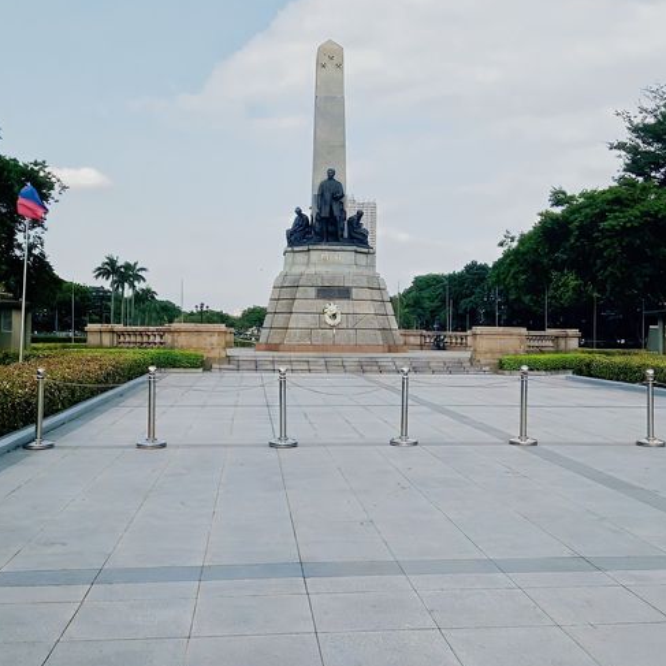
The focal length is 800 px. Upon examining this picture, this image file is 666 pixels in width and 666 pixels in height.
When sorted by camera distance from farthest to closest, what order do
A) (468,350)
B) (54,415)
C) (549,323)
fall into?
1. (549,323)
2. (468,350)
3. (54,415)

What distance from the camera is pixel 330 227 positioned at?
107 ft

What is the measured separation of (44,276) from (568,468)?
32.1 metres

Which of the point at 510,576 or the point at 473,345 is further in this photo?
the point at 473,345

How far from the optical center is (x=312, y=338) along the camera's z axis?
31.1 metres

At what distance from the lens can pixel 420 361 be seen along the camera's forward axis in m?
29.0

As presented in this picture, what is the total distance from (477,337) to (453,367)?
169 cm

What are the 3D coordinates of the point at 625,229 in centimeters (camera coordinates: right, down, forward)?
(1220, -433, 3300)

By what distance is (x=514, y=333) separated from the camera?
2955 cm

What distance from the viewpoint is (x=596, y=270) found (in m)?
35.3

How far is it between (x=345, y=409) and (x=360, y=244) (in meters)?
18.8

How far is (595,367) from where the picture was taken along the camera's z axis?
76.7 feet

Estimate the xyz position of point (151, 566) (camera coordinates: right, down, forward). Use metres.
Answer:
(-1.24, 1.60, 5.52)

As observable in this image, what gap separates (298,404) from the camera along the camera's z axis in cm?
1627

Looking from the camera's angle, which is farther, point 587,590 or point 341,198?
point 341,198

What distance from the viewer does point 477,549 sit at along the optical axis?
19.7 feet

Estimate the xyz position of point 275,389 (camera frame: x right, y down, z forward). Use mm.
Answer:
(-1405, 1371, 19604)

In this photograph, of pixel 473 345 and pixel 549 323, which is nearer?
pixel 473 345

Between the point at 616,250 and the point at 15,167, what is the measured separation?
2531 cm

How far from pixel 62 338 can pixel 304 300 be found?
37987 mm

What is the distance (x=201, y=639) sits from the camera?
4231 millimetres

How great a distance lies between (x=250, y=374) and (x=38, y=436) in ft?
49.1

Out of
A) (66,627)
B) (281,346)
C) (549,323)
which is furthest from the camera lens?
(549,323)
